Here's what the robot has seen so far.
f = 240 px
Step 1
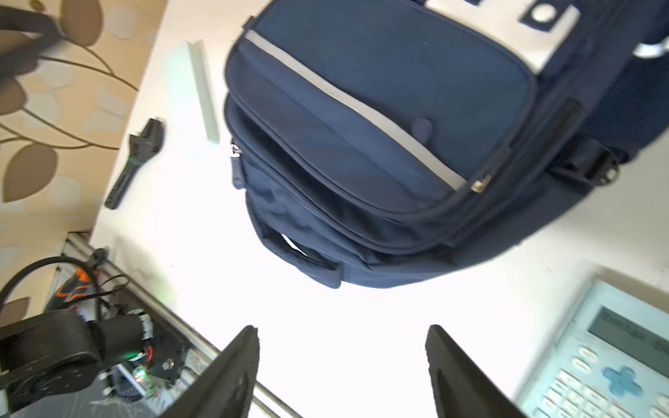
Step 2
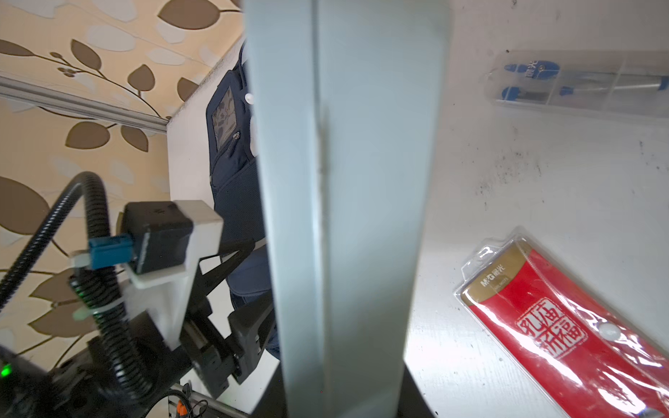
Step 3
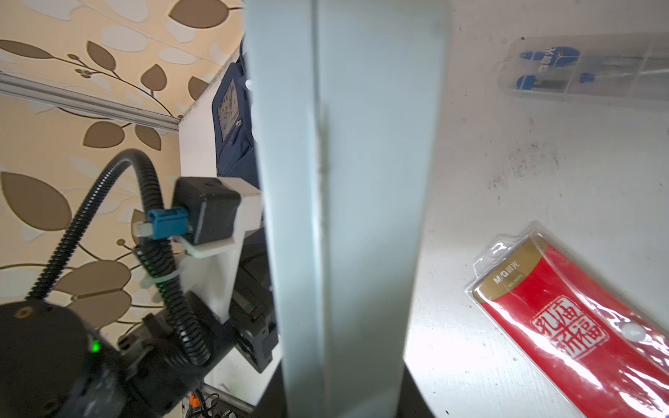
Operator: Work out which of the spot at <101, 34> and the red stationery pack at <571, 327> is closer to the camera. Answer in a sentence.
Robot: I'd say the red stationery pack at <571, 327>.
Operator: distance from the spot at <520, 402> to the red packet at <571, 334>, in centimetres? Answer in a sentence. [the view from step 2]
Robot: It's about 20.7 centimetres.
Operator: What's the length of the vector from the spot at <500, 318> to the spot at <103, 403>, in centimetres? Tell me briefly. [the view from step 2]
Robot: 31.3 centimetres or so.
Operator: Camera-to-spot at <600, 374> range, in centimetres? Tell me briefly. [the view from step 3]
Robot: Roughly 18.3 centimetres from the viewpoint.
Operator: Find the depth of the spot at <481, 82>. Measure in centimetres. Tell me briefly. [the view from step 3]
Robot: Maybe 23.1 centimetres.
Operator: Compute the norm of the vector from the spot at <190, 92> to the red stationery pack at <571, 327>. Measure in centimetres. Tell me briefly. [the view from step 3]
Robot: 89.2 centimetres or so.
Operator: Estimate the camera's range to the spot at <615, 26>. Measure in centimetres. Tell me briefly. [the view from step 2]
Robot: 17.8 centimetres from the camera.
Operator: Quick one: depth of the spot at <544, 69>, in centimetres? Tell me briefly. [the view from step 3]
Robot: About 20.1 centimetres from the camera.
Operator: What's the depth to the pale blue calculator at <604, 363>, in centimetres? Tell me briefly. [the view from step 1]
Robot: Approximately 19.8 centimetres.
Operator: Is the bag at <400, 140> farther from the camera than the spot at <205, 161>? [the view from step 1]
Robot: No.
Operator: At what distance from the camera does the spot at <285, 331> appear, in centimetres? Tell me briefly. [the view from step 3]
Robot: 6.4 centimetres.
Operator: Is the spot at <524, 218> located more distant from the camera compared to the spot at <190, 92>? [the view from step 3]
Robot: No.
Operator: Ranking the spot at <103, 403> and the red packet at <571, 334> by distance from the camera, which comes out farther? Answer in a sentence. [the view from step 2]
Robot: The red packet at <571, 334>, it's more distant.
